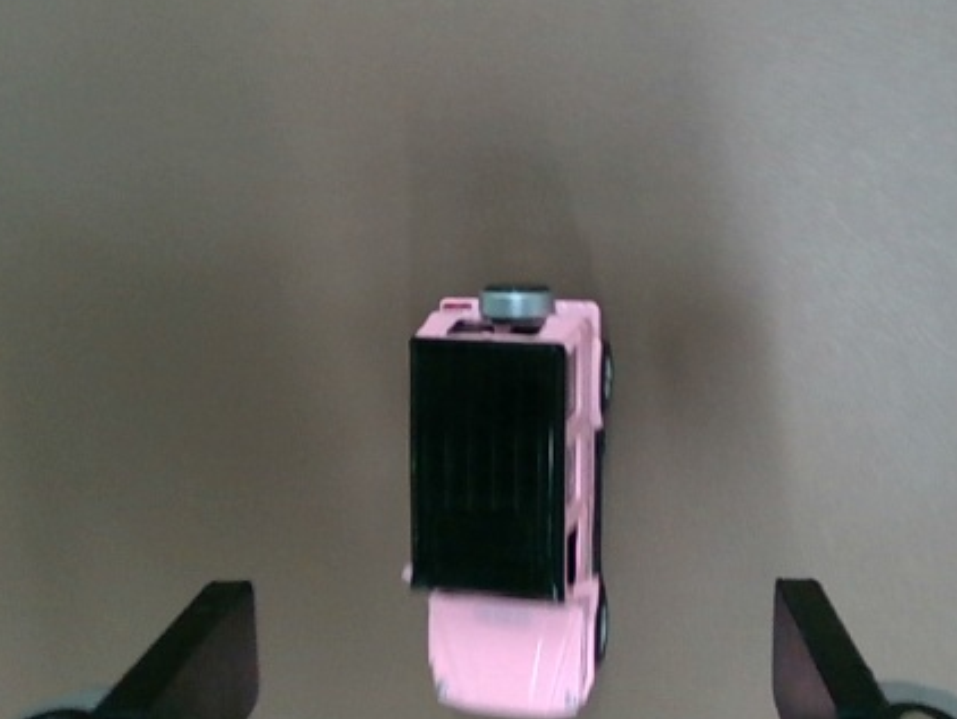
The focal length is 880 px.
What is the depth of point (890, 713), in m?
0.108
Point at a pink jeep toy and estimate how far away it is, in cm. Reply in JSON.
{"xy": [511, 377], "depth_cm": 21.0}
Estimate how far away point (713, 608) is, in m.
0.266
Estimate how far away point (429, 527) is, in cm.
21.8
